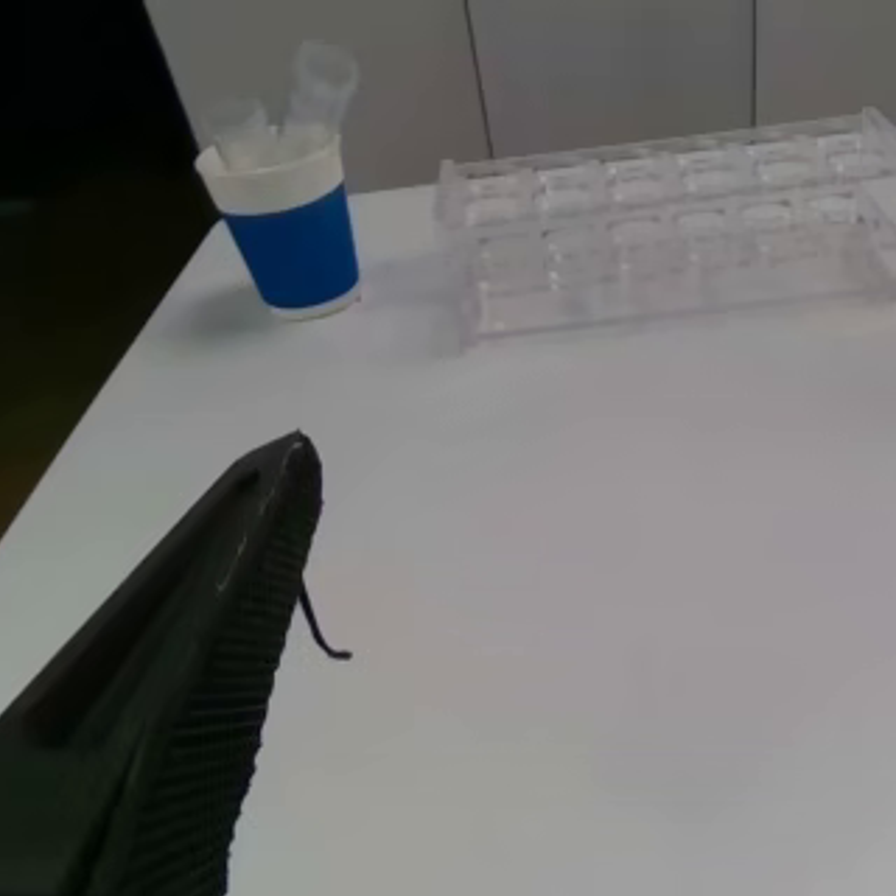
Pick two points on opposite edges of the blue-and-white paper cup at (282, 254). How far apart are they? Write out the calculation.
Real size ~ 8.6 cm
Endpoints: (269, 166), (293, 318)
Size in pixels = sqrt((293 - 269)**2 + (318 - 166)**2) = 154 px
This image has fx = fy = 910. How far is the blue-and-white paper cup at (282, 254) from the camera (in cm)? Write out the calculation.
Depth = focal length * real size / size in pixels = 910 * 8.6 / 154 = 50.8 cm
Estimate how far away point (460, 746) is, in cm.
29.3
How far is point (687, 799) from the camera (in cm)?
27.0
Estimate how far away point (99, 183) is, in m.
3.101
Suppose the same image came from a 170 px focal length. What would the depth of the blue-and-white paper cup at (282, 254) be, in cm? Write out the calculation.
Depth = focal length * real size / size in pixels = 170 * 8.6 / 154 = 9.5 cm
